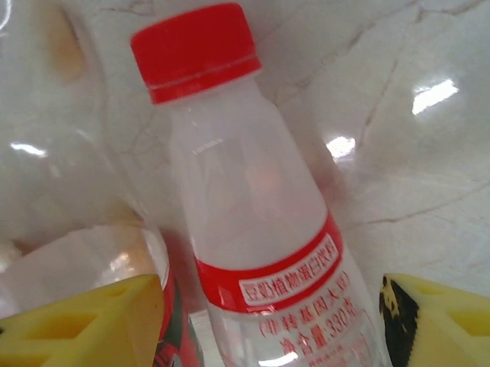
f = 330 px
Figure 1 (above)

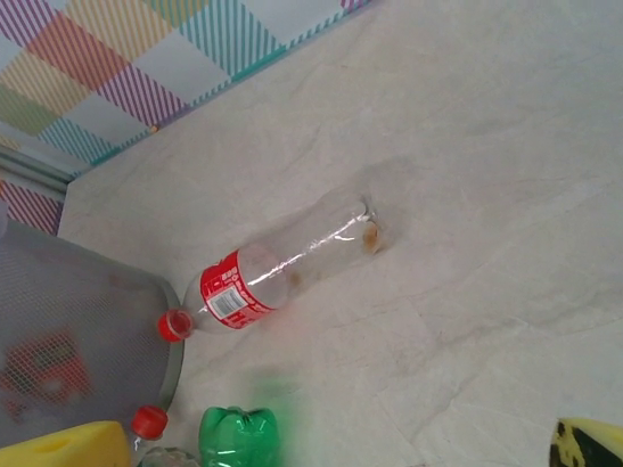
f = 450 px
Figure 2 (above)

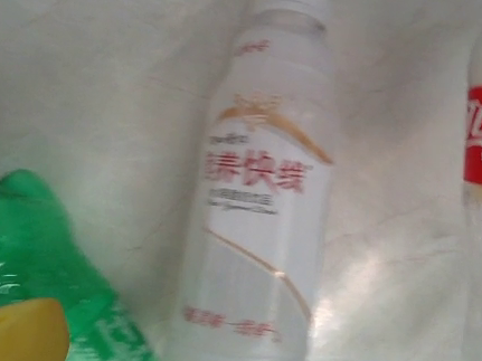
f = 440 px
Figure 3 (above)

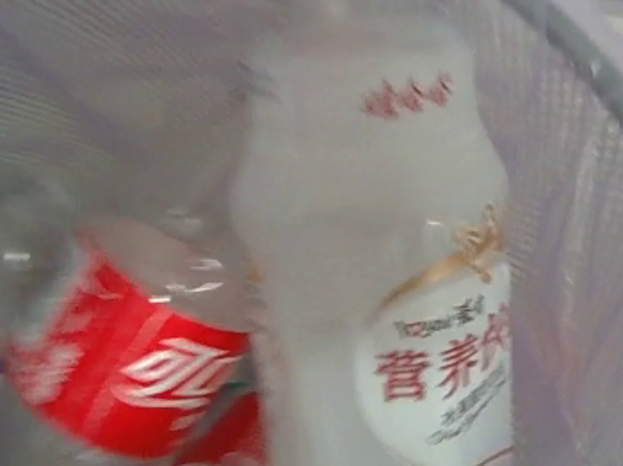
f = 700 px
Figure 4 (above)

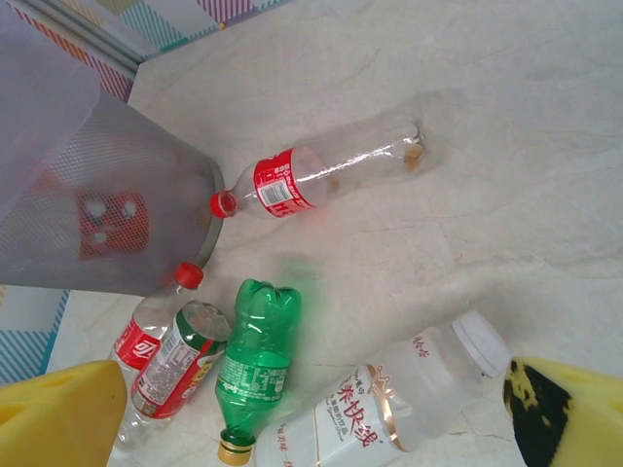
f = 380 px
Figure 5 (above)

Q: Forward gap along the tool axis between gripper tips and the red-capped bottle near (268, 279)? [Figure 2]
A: 246 millimeters
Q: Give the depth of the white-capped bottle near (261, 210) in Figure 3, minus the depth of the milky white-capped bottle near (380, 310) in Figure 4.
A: 39 millimeters
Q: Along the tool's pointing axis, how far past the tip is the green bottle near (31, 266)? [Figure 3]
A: 66 millimeters
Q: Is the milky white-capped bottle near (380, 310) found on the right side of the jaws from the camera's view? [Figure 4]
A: yes
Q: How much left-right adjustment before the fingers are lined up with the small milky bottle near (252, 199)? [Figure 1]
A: 5 millimeters left
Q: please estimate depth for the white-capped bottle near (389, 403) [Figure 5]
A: 239 millimeters
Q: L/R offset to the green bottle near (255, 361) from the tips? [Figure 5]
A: 46 millimeters left
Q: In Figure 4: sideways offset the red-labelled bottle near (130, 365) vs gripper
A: 54 millimeters left
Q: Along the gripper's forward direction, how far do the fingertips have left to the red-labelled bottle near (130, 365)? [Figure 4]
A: 81 millimeters
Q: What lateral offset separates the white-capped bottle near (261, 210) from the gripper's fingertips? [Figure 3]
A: 10 millimeters left
